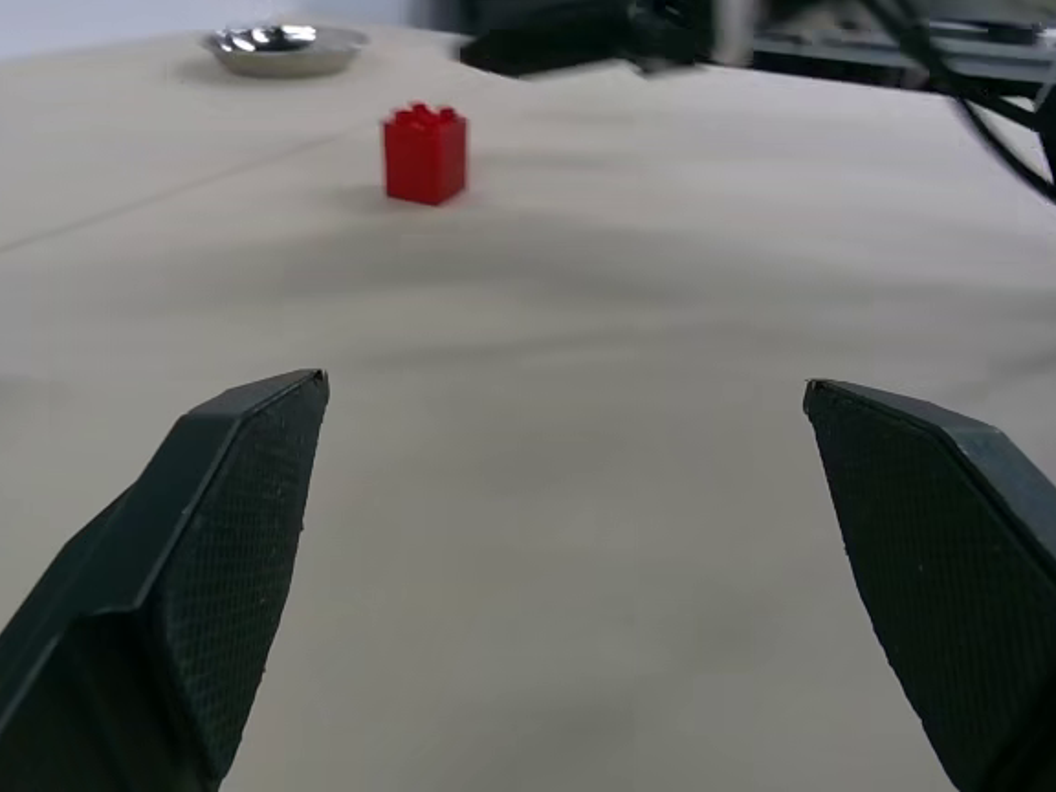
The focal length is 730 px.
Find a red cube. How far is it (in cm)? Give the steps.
Position in the image: (424, 156)
Edge pixels: (424, 103), (424, 204)
Span in pixels = 204 - 103 = 101 px
Physical span ~ 4.9 cm
Depth = focal length * physical span / span in pixels = 730 * 4.9 / 101 = 35.4 cm
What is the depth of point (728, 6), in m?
0.240
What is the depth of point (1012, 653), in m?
0.062
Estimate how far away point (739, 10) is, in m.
0.241
